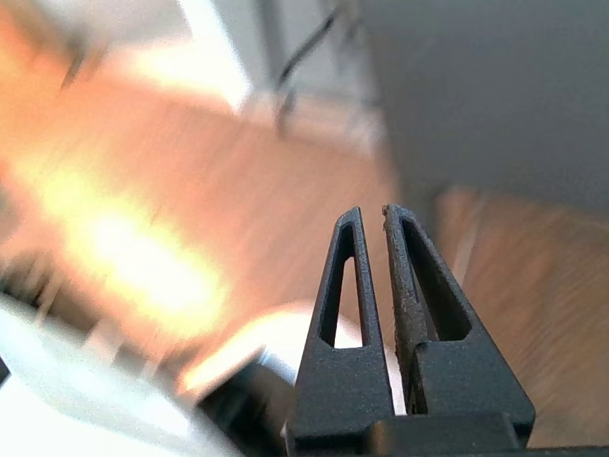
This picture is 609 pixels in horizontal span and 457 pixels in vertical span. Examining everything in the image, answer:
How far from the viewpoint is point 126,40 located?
7.107 feet

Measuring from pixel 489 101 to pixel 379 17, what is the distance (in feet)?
0.337

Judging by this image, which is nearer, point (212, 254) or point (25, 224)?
point (212, 254)

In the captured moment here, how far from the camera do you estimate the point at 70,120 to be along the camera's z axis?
1970 millimetres

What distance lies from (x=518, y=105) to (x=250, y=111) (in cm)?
135.9

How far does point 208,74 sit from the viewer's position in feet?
5.973

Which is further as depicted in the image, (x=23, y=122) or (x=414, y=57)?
(x=23, y=122)

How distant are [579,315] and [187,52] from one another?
1.900 metres

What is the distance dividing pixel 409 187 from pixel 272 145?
1.029 m

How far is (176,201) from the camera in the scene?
140.0 centimetres

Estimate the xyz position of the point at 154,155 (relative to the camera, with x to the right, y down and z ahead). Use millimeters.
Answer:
(-536, -264, 1592)

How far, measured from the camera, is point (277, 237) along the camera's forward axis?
117.6 cm

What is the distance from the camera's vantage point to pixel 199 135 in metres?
1.578

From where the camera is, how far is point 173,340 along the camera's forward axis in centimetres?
109.5

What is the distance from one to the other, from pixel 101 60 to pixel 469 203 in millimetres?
2059

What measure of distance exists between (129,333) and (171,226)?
0.343 meters

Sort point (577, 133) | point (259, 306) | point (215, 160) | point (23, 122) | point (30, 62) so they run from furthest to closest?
1. point (30, 62)
2. point (23, 122)
3. point (215, 160)
4. point (259, 306)
5. point (577, 133)

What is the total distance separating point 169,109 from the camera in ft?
5.746

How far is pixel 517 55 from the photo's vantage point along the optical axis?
0.889ft

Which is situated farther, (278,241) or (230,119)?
(230,119)

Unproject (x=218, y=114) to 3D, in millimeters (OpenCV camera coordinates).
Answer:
(-314, -425, 1620)

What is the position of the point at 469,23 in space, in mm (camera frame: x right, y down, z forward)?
(110, -137, 272)

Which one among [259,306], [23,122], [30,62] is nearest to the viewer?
[259,306]
